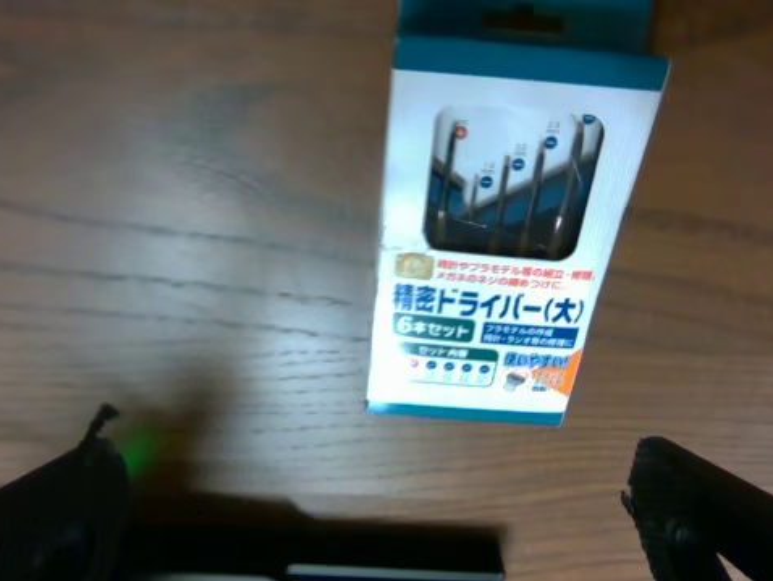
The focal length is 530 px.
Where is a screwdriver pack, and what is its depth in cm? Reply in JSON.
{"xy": [528, 91], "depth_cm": 14.5}
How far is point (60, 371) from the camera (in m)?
0.221
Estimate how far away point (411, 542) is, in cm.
26.2
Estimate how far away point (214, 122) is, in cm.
17.4
